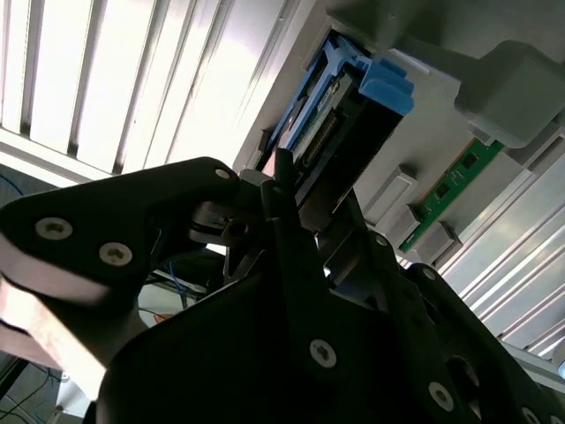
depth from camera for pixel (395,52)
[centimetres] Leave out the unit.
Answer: 23.6
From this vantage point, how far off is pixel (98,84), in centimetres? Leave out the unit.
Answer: 26.8
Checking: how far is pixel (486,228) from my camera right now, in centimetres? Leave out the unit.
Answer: 31.5
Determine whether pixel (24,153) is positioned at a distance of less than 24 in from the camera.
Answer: Yes
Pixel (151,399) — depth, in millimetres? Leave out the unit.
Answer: 53
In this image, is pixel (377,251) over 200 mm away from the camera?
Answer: No
